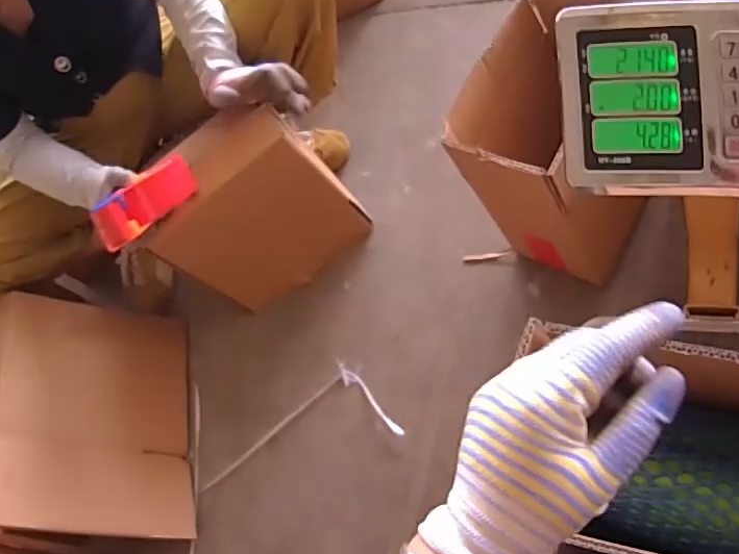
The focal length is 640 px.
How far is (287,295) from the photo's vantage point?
96.6 centimetres

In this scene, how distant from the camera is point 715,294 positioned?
25.38 inches

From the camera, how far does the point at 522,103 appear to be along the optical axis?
0.710 meters

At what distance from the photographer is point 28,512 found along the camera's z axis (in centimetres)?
75.6

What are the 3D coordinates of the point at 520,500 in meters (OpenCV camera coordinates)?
(0.064, 0.096, 0.257)

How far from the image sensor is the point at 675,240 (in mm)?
738

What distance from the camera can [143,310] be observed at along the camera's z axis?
109.1 centimetres

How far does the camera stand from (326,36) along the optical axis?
0.900 metres

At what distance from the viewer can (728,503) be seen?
37.9 cm

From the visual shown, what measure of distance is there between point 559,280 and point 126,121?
0.698 meters

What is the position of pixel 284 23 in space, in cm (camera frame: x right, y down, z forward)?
(-12.4, -35.7, 85.1)

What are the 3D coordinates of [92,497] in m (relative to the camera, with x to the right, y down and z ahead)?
(-0.403, 0.310, 0.820)

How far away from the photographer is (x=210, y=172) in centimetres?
80.6
